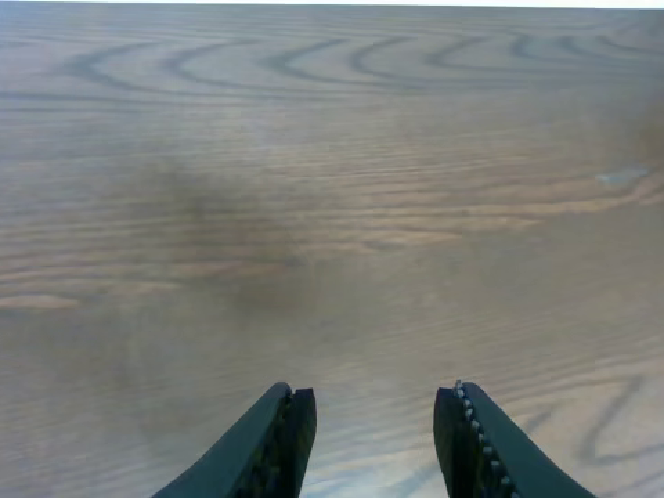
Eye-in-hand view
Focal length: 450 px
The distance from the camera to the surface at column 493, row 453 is 6.3 centimetres.
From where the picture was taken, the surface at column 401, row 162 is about 48.3 centimetres away.
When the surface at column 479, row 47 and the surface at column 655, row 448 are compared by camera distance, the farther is the surface at column 479, row 47.
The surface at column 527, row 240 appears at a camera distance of 46.1 centimetres.
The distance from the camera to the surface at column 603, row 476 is 36.6 centimetres.
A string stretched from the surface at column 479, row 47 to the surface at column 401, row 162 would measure 24.0 centimetres.
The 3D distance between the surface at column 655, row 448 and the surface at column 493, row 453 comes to 44.7 centimetres.
